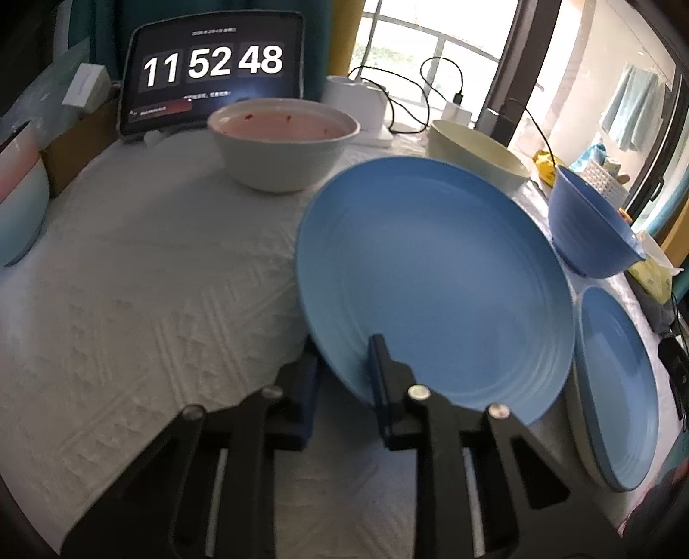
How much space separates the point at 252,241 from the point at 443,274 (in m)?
0.125

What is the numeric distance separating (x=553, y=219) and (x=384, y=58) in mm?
1818

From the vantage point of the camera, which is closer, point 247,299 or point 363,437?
point 363,437

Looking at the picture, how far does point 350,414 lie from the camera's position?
4.28 inches

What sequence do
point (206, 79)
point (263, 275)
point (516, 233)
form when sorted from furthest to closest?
point (206, 79) > point (516, 233) > point (263, 275)

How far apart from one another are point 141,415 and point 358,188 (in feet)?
0.598

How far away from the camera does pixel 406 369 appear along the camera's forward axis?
0.091 meters

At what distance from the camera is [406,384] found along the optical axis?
83 mm

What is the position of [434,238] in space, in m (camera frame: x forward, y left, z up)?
(0.176, -0.065, 0.028)

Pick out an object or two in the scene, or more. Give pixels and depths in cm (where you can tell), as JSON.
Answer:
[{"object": "clock tablet", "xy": [211, 69], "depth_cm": 22.0}, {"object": "cream bowl", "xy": [474, 150]}, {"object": "light blue plate", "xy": [431, 284], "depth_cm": 15.9}, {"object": "pink-lined white bowl", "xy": [284, 145], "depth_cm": 14.5}, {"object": "pastel bowl", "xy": [17, 206]}]

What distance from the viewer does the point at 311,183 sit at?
194 millimetres

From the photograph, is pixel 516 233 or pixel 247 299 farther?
pixel 516 233

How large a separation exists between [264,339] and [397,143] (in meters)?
0.311

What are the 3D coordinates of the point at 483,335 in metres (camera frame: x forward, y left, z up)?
(0.144, -0.088, -0.036)

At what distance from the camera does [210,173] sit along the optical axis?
0.664 feet

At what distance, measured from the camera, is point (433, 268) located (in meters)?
0.165

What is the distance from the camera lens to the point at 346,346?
116 mm

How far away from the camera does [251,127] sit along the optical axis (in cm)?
20.6
